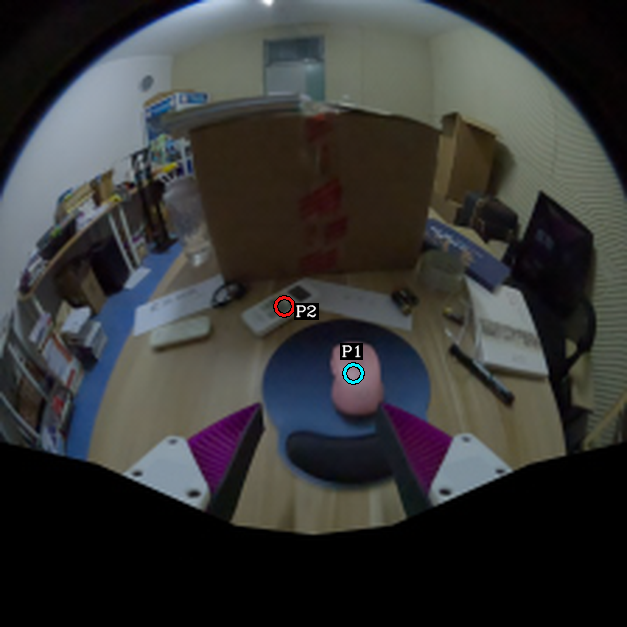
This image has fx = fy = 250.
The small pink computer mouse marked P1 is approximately 5.7 centimeters in width.
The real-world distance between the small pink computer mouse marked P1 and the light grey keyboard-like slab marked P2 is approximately 17.6 centimeters.
